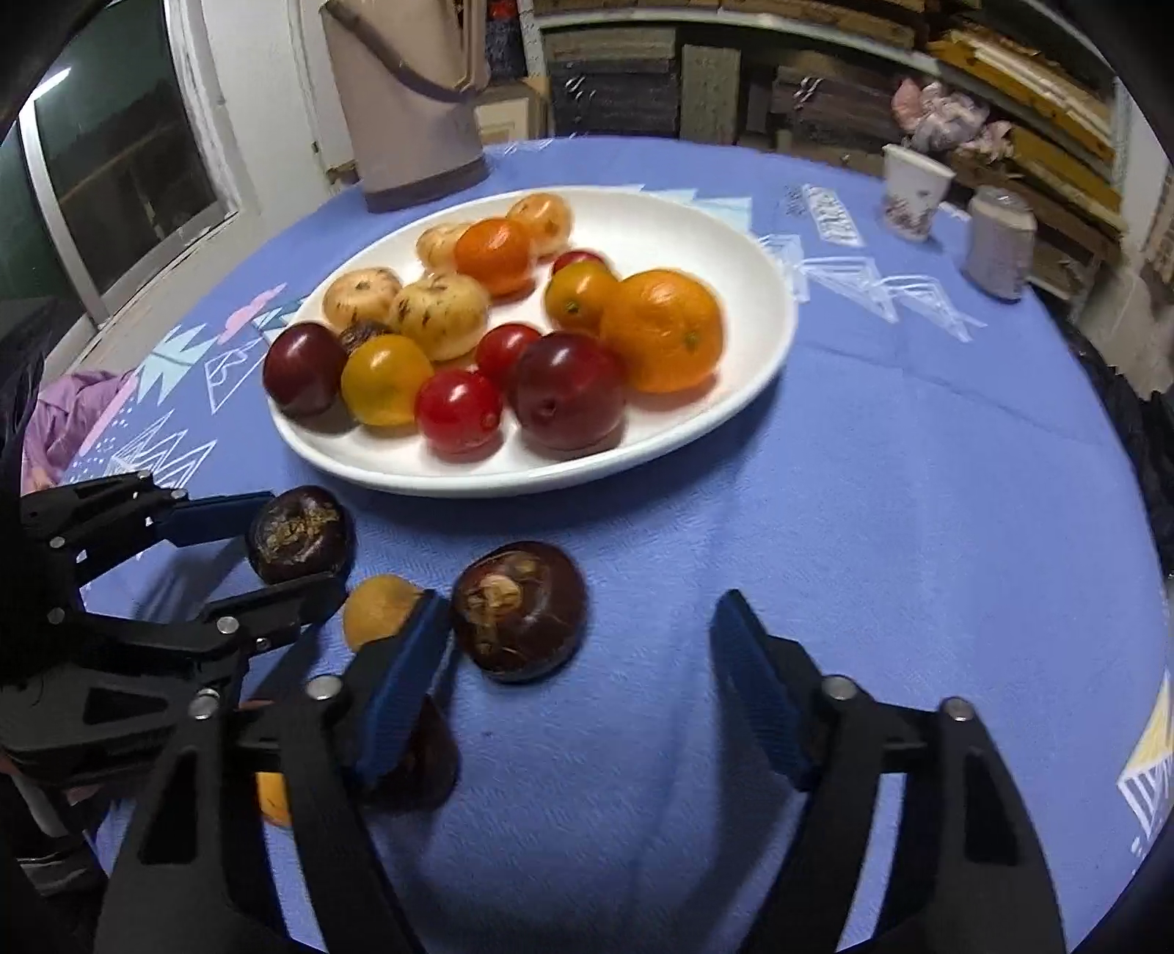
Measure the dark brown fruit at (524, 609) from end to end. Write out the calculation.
Actual size ≈ 3.9 cm
Edges: (460, 646), (581, 577)
Size in the image = √((581 − 460)² + (646 − 577)²) = 139 px
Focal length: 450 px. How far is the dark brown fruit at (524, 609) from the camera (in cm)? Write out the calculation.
Distance = focal length × actual size ÷ size in the image = 450 × 3.9 ÷ 139 = 12.6 cm
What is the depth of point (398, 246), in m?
0.25
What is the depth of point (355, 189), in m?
0.51
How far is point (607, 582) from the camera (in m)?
0.14
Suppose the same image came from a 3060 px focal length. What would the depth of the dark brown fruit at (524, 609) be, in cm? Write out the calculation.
Distance = focal length × actual size ÷ size in the image = 3060 × 3.9 ÷ 139 = 85.9 cm
